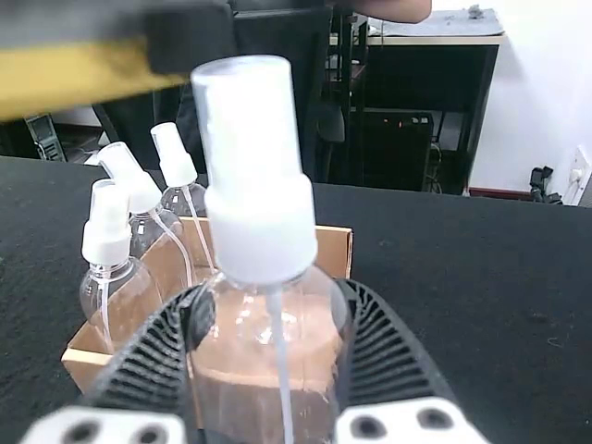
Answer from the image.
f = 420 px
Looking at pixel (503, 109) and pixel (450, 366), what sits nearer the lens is pixel (450, 366).
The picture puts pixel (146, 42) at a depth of 8.3 centimetres.
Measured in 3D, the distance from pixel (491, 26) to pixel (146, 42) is 183.9 centimetres.
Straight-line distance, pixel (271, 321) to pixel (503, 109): 177.9 centimetres.
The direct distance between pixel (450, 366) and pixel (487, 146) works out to 164.5 centimetres.
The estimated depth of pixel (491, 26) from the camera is 159.1 centimetres.
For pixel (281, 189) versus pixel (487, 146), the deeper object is pixel (487, 146).
